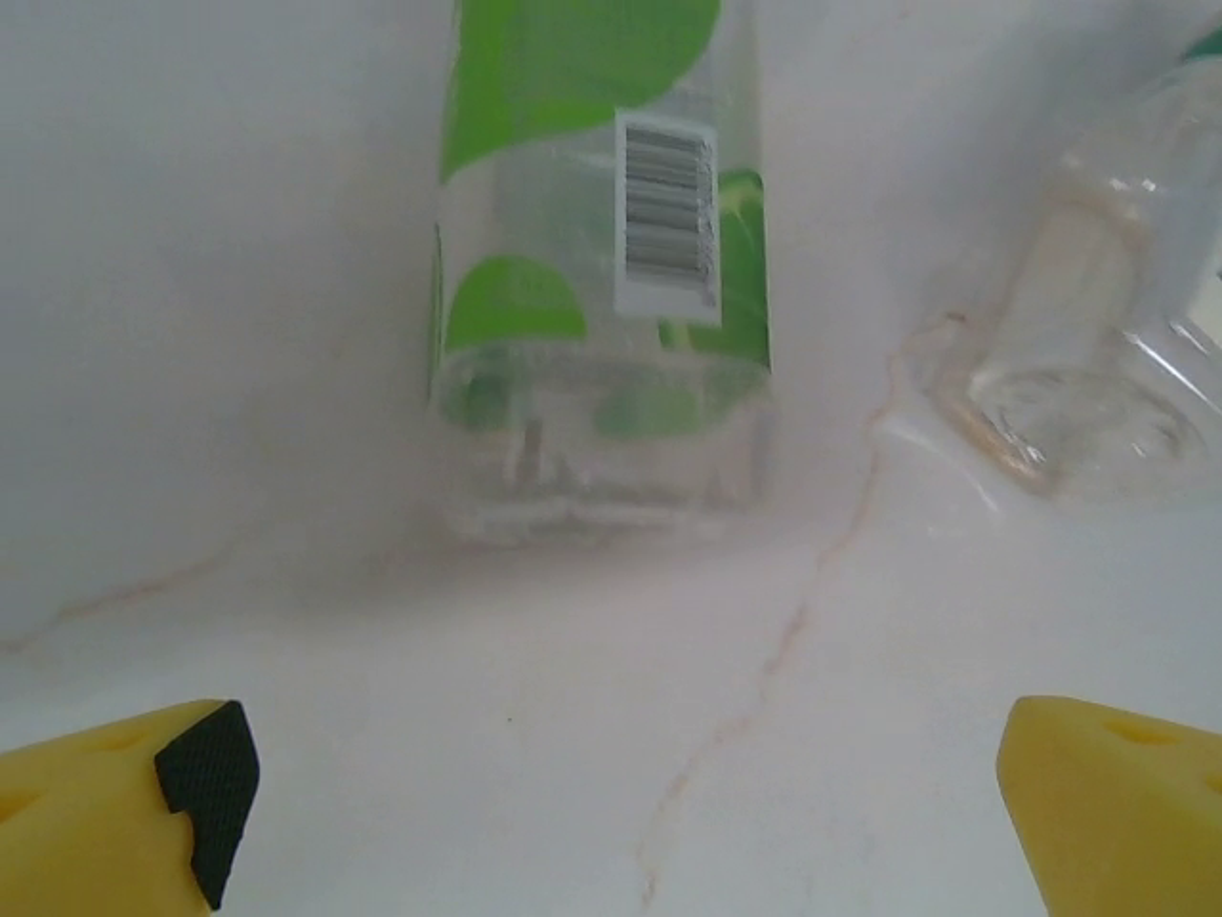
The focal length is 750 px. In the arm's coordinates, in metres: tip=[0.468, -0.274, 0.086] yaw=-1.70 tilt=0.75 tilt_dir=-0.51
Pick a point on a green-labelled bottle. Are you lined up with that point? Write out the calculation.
Green-labelled bottle: at (602, 249)
Spot straight below the gripper: (523, 700)
Offset right in the picture ≈ -0.003 m
Offset up in the picture ≈ 0.067 m
Picture right, in the arm's axes = (cos(yaw), sin(yaw)) = (cos(-1.70), sin(-1.70)) = (-0.129, -0.992)
Picture up, in the arm's axes = (-sin(yaw), cos(yaw)) = (0.992, -0.129)
Move = offset right × picture right + offset up × picture up = -0.003 × (-0.129, -0.992) + 0.067 × (0.992, -0.129) = (0.067, -0.006) m
Goal = tip + move = (0.468, -0.274) + (0.067, -0.006) = (0.535, -0.280) m
Distance to move = √(0.067² + (-0.006)²) = 0.067 m
Lined up (within 0.02 m)? 0.067 ≥ 0.02, so no
